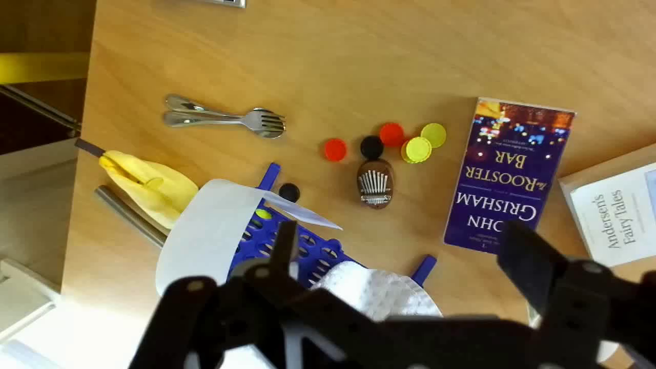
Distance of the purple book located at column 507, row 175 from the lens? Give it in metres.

0.45 m

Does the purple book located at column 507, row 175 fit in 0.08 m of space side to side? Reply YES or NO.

NO

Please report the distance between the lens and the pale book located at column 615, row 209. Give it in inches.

17 in

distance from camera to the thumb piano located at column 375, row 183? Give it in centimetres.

50 cm

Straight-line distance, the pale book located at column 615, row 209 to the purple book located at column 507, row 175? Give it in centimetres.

12 cm

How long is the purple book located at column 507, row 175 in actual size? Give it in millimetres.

189 mm

